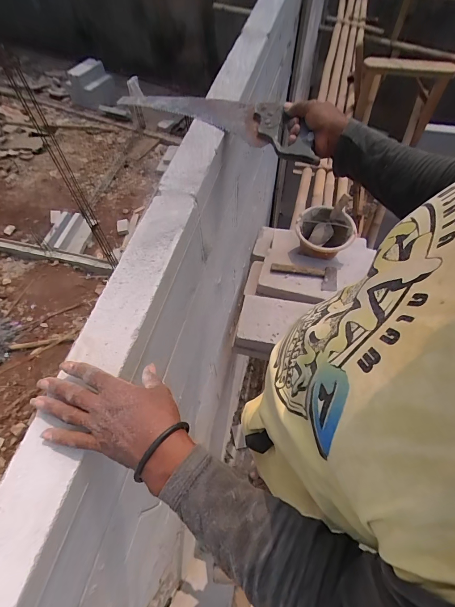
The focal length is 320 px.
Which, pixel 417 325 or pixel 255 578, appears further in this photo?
pixel 255 578

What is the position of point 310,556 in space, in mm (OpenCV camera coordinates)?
(70, 212, 267)

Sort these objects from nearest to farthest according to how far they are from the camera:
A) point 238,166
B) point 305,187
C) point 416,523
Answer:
point 416,523 < point 238,166 < point 305,187

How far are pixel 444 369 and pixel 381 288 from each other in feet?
0.320

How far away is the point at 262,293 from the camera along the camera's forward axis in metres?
1.399

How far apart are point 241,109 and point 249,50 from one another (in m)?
0.319

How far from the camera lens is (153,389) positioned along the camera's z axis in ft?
1.146

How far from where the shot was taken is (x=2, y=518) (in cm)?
31.7

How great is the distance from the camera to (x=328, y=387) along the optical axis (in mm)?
208

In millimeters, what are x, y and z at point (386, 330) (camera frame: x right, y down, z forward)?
(95, 16, 190)

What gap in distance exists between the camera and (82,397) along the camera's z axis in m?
0.344

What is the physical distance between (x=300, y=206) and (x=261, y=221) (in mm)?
334

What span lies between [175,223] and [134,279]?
0.383ft

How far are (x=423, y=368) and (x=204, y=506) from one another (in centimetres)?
22.2

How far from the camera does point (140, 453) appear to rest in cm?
30.2

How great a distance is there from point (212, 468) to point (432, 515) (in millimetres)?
204

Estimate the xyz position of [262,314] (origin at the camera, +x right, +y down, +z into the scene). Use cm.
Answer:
(14.5, 4.6, 133.8)

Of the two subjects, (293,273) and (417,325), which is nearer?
(417,325)

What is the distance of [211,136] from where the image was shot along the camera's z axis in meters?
0.641

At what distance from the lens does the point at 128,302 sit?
0.440 m

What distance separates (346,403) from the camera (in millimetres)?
186

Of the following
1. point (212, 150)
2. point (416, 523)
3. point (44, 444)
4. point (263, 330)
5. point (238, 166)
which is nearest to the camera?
point (416, 523)

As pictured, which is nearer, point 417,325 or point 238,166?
point 417,325
